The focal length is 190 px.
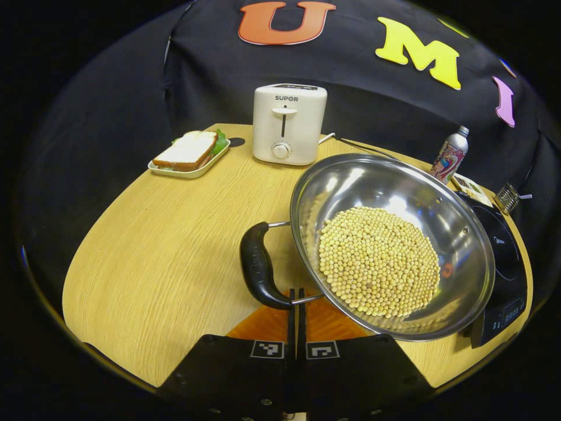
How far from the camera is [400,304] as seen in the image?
0.14 meters

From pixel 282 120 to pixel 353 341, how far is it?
0.973 ft

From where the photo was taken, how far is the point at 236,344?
0.210 ft

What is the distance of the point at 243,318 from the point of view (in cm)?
13.8

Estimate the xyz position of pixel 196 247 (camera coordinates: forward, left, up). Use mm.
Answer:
(192, 95, -46)

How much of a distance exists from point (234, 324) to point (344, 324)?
0.10 metres

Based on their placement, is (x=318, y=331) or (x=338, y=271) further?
(x=338, y=271)

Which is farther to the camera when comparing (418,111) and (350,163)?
(418,111)

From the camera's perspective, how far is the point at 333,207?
0.751 feet

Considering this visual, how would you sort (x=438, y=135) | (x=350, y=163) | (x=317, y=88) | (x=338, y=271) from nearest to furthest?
(x=338, y=271), (x=350, y=163), (x=317, y=88), (x=438, y=135)

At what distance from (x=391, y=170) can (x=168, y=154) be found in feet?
1.21

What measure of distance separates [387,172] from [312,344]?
0.862 ft

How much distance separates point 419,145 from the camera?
0.49 meters

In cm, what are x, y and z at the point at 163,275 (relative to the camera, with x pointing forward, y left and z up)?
(16.1, 12.7, -7.6)

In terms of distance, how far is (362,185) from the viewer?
0.24m

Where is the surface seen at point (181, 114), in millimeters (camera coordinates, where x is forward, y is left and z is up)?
(499, 354, 372)

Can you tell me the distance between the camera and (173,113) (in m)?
0.49

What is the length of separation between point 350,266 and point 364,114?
0.53 metres

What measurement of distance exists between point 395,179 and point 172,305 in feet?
1.10

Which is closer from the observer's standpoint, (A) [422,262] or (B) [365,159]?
(A) [422,262]

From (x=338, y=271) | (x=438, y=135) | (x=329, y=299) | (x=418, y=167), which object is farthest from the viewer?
(x=438, y=135)

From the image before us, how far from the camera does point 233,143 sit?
380 mm

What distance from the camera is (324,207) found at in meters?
0.22
